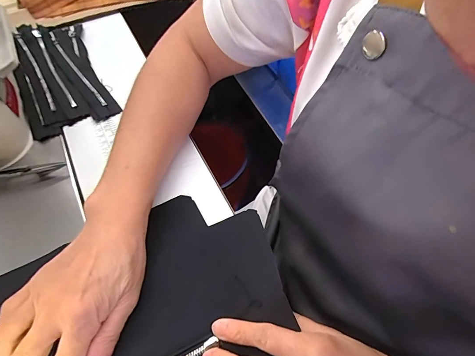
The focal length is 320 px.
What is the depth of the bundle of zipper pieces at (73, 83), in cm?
38.6
